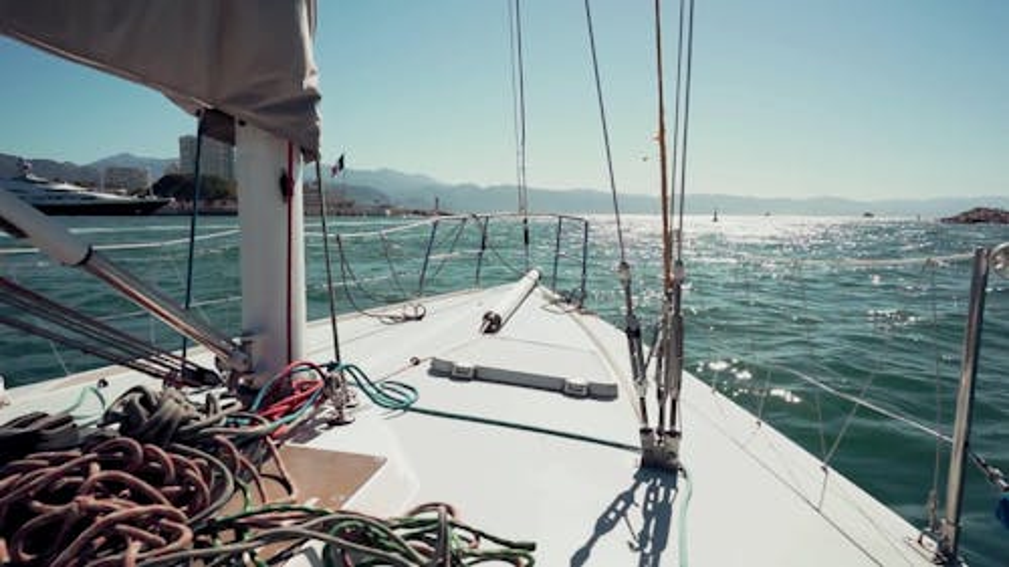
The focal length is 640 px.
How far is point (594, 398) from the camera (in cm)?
194.1
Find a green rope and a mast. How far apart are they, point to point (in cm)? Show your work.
Green rope: pixel (410, 396), depth ≈ 188.5 cm
Mast: pixel (271, 249), depth ≈ 159.9 cm
Offset across the image ≈ 51.6 cm
Depth offset = 188.5 - 159.9 = 28.6 cm
Straight-line distance = √(offset across the image² + depth offset²) = √(51.6² + 28.6²) = 59.0 cm
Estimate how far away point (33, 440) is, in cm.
110.4
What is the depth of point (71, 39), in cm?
114.7
